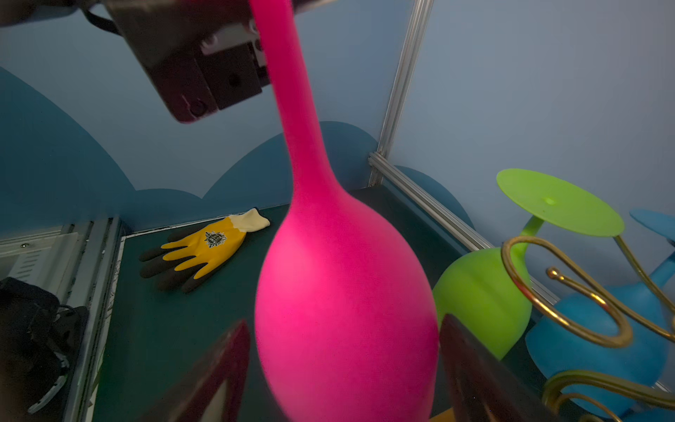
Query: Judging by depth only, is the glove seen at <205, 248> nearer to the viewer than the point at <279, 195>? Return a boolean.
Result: true
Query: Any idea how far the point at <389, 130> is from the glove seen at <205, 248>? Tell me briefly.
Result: I get 62.6 cm.
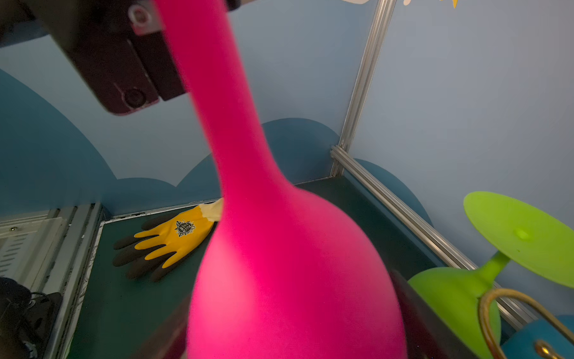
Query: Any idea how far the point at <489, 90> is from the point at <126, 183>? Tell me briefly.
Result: I get 86.8 cm.
